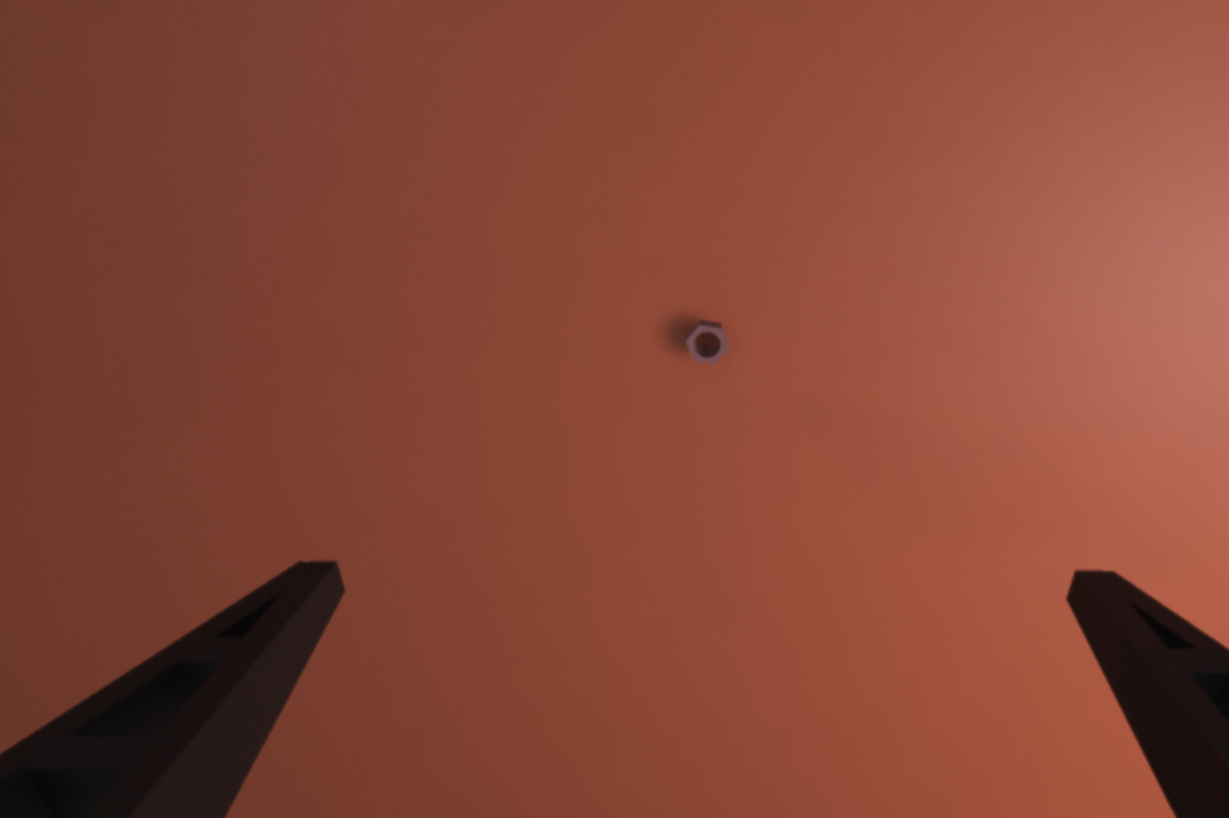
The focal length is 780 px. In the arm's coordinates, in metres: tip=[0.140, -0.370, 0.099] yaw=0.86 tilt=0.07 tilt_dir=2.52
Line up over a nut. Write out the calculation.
Nut: pixel (702, 354)
Spot straight below the gripper: (711, 329)
Offset right in the picture ≈ -0.003 m
Offset up in the picture ≈ -0.008 m
Picture right, in the arm's axes = (cos(yaw), sin(yaw)) = (cos(0.86), sin(0.86)) = (0.652, 0.758)
Picture up, in the arm's axes = (-sin(yaw), cos(yaw)) = (-0.758, 0.652)
Move = offset right × picture right + offset up × picture up = -0.003 × (0.652, 0.758) + (-0.008) × (-0.758, 0.652) = (0.004, -0.007) m
Target = tip + move = (0.140, -0.370) + (0.004, -0.007) = (0.144, -0.377) m
Length of the move = √(0.004² + (-0.007)²) = 0.008 m
Lined up already (within 0.02 m)? 0.008 < 0.02, so yes
